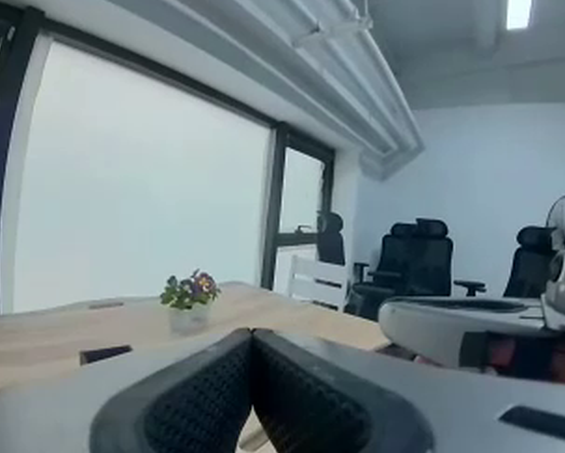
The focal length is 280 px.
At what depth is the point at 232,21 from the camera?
1119 mm

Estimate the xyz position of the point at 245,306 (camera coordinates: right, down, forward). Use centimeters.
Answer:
(-13.6, 30.5, 104.4)

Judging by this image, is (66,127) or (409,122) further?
(409,122)

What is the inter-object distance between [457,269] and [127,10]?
143.66 inches

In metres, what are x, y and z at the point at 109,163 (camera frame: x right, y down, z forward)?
(-0.770, -0.274, 1.084)

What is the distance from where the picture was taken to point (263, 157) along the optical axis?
6.489ft

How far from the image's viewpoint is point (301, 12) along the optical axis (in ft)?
3.446

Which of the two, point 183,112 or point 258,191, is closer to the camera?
point 183,112

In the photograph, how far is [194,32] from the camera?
979 millimetres

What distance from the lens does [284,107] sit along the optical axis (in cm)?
167.3

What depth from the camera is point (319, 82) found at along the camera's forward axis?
1.724m

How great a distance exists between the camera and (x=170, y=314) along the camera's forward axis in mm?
751

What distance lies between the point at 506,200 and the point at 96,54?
150.42 inches

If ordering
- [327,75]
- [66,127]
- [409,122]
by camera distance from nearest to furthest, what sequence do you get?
[66,127], [327,75], [409,122]

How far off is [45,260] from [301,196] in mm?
1926

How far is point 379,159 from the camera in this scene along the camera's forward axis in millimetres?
3346

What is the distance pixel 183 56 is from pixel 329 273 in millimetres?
1359

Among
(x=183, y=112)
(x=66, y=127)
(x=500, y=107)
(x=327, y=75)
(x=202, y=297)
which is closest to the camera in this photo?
(x=202, y=297)

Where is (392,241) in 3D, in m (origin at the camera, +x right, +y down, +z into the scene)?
(1.187, 0.172, 2.995)

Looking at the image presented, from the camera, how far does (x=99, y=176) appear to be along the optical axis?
1058mm

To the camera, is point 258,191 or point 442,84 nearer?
point 258,191

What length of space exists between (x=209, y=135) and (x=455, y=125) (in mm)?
3000

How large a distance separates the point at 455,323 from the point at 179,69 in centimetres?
148.6
